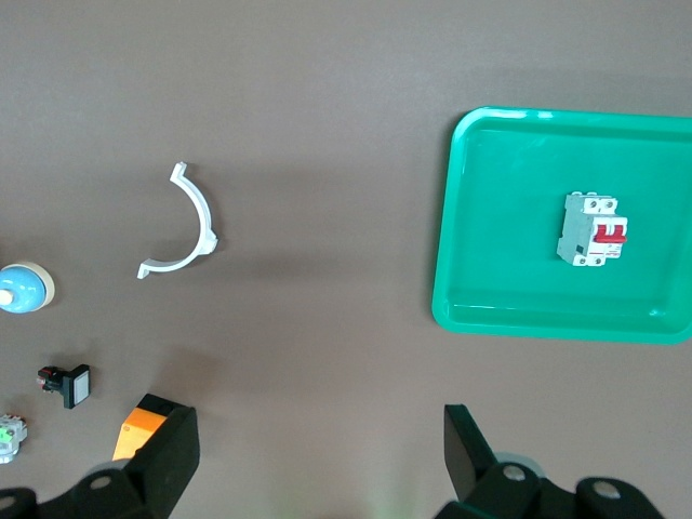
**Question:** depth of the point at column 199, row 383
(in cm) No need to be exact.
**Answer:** It's roughly 58 cm from the lens.

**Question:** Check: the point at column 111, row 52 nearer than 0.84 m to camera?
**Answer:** Yes

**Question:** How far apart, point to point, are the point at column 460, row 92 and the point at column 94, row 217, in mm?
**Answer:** Roughly 455 mm.

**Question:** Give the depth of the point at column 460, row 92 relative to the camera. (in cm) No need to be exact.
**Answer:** Roughly 46 cm from the viewpoint.

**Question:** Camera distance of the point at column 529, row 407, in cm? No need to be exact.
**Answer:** The camera is 58 cm from the point at column 529, row 407.

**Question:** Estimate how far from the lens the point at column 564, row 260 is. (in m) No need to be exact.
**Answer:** Close to 0.51 m.

